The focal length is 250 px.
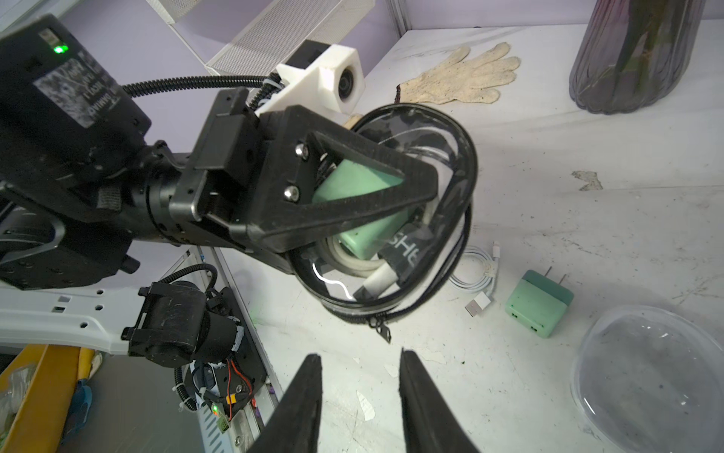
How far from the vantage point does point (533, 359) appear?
0.24 metres

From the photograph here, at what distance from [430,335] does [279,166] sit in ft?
0.85

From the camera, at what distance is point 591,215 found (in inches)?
11.00

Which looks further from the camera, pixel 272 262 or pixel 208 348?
pixel 208 348

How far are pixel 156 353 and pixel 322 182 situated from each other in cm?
31.7

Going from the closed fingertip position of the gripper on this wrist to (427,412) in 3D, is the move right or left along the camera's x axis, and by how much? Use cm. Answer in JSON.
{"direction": "right", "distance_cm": 1.7}

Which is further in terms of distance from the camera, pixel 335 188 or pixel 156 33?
pixel 156 33

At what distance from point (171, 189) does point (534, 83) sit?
503 millimetres

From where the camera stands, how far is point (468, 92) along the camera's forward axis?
45.3cm

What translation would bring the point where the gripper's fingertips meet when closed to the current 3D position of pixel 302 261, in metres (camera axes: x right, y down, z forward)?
(-0.027, -0.033, 0.024)

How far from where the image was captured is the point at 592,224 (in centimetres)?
27.5

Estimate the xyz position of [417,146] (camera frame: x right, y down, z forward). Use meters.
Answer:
(0.032, -0.037, 0.133)

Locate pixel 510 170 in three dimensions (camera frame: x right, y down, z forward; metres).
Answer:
(0.212, -0.066, 0.350)

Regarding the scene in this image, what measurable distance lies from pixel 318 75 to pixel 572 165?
1.083ft

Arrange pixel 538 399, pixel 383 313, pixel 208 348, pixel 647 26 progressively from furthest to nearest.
pixel 208 348, pixel 647 26, pixel 538 399, pixel 383 313

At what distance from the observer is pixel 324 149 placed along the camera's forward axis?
129mm

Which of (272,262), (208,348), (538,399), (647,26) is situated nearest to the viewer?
(272,262)

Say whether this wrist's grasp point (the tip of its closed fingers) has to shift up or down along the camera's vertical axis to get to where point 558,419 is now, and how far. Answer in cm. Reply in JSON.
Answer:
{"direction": "down", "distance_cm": 10.7}

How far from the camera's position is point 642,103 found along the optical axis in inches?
11.97

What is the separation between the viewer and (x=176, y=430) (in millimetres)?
380

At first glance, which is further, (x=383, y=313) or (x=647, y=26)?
(x=647, y=26)

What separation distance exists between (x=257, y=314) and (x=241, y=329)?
1.17 inches

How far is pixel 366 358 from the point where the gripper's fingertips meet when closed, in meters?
0.24

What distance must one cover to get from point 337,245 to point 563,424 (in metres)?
0.25

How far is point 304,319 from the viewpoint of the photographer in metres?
0.38

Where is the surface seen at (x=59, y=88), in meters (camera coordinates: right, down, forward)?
(-0.127, -0.053, 0.108)

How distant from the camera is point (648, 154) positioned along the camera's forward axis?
0.28 m
